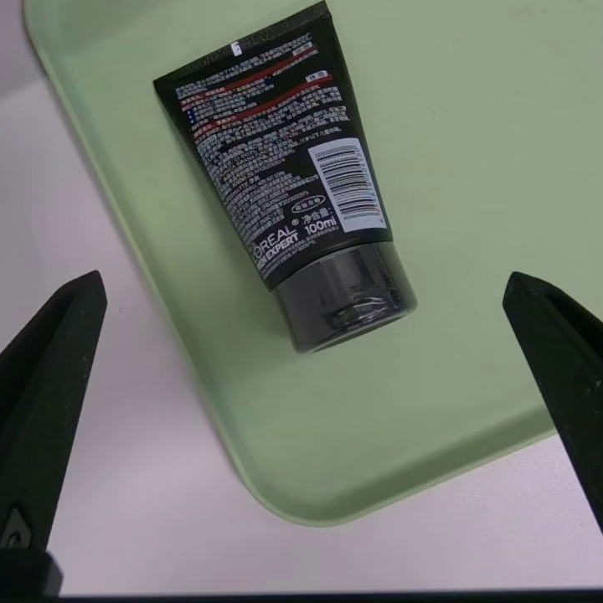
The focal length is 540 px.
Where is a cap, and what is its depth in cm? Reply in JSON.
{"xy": [345, 296], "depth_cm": 18.2}
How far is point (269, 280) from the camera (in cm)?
19.6
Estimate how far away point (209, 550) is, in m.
0.241
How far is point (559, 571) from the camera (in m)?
0.230
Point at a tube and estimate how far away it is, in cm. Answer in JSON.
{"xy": [284, 159], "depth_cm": 19.5}
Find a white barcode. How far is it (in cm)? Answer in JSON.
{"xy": [347, 185], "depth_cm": 18.8}
